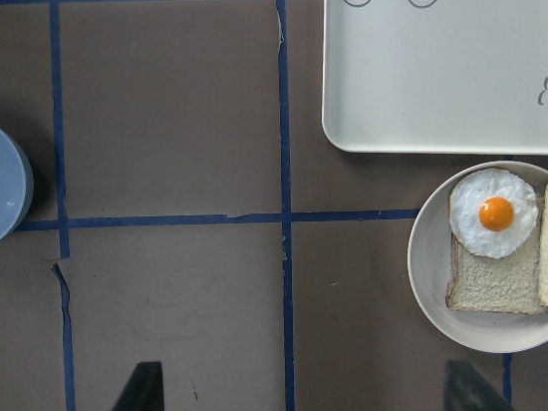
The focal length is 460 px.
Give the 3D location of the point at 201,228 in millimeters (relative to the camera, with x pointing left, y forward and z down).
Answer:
(78, 498, 25)

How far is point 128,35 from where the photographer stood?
487mm

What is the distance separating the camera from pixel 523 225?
1.571 ft

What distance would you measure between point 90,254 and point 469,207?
1.324ft

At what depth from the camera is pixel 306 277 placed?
50.2 centimetres

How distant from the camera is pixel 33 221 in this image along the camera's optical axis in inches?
19.43

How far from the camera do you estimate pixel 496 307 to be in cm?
48.8

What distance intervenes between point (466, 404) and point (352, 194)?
1.236 feet

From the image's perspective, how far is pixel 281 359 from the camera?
0.505 metres

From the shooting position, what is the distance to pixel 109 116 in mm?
491

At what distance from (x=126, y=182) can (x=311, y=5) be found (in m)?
0.273

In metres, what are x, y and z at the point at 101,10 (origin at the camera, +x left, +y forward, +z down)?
(0.184, 0.486, -0.207)

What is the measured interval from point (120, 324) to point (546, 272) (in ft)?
1.481

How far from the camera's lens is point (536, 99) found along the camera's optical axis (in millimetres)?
498

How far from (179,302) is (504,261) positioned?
0.348 meters

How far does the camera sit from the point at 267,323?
19.81 inches

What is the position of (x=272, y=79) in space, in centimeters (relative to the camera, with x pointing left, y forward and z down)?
(0.2, 49.2, -13.5)

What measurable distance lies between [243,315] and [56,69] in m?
0.332
